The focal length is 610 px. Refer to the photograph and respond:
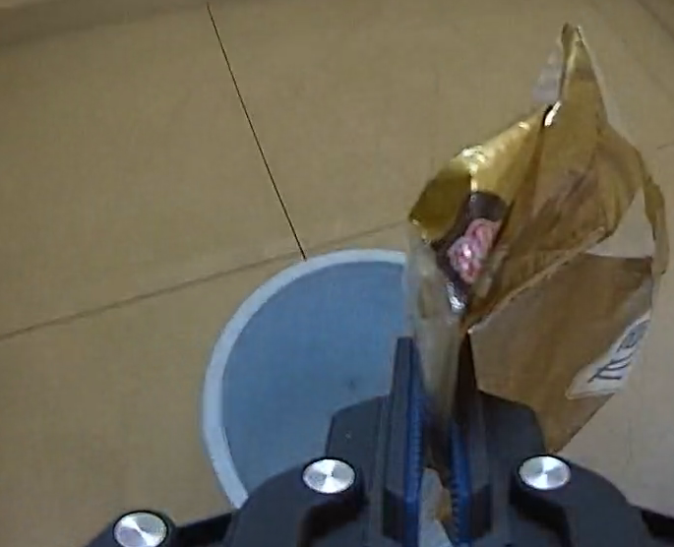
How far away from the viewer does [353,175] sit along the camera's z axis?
32.20 inches

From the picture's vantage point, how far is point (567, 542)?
6.7 centimetres

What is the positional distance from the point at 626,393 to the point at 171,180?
2.155ft

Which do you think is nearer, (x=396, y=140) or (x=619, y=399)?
(x=619, y=399)

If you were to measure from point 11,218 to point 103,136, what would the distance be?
17.5 cm

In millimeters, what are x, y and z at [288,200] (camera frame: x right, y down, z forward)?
(-63, -94, 784)

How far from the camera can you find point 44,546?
1.787 feet

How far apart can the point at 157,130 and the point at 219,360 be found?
1.644 ft

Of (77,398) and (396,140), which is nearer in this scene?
(77,398)

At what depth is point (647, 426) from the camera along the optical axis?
0.702 meters

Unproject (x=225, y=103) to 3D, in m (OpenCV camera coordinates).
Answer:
(-0.165, -0.240, 0.841)

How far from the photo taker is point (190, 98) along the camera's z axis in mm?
837

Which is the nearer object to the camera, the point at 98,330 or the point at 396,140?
the point at 98,330

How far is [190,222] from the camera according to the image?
747 mm

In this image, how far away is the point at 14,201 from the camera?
719 mm

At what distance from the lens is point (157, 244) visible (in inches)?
28.63

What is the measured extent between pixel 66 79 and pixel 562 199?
88.2 cm
